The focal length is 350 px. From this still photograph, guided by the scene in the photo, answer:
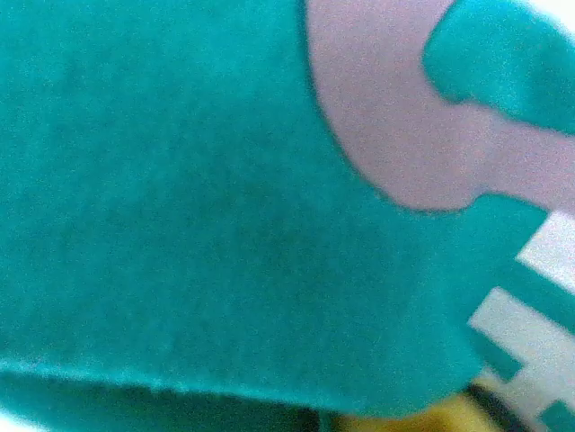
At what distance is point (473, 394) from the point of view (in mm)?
60
